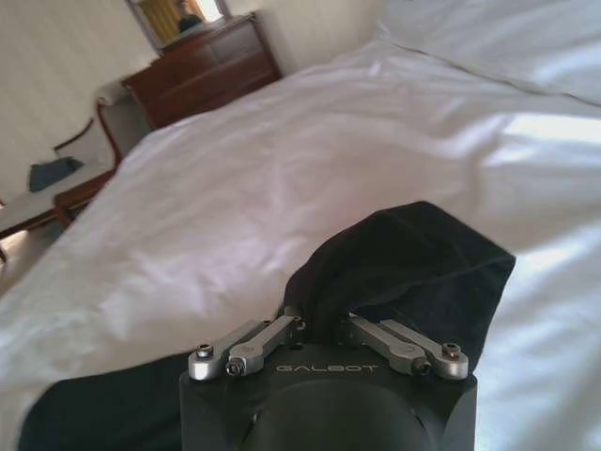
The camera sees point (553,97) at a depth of 488 mm.
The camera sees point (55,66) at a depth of 3161 mm.
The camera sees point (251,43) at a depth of 2705 mm.
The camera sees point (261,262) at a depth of 498 mm.
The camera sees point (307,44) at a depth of 3140 mm.
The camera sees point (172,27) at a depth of 3001 mm.
